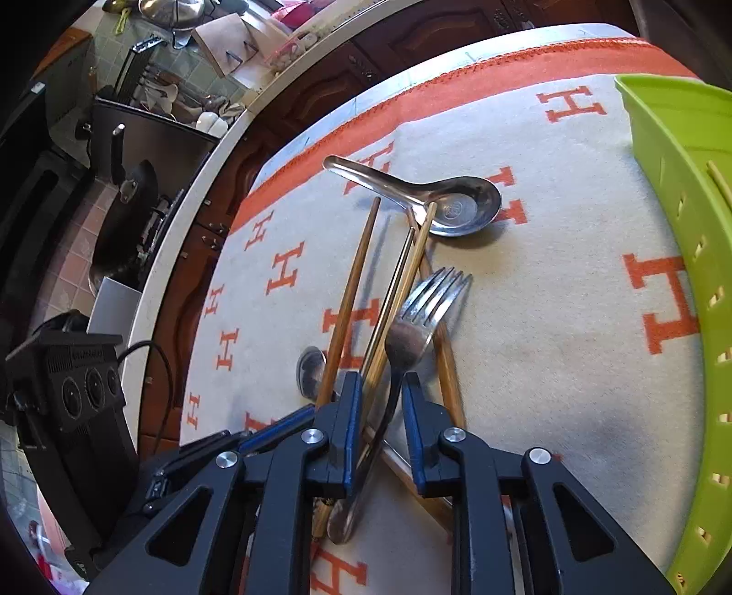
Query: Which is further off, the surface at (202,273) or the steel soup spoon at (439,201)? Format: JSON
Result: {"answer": "surface at (202,273)"}
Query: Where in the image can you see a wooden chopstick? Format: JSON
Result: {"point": [402, 292]}
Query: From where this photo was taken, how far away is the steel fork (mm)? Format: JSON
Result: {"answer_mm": 129}
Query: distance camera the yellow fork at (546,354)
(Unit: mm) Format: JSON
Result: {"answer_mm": null}
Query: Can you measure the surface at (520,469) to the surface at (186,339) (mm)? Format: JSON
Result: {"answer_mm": 631}
